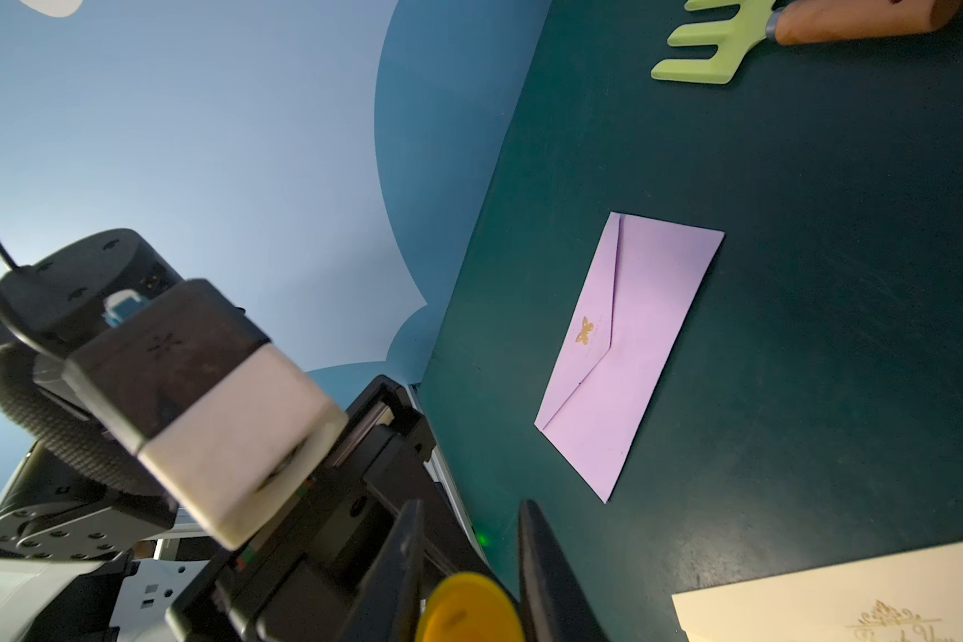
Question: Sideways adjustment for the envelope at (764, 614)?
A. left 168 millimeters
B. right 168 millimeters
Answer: B.

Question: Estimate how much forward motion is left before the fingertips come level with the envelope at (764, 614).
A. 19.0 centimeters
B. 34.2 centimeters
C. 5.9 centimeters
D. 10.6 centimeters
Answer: C.

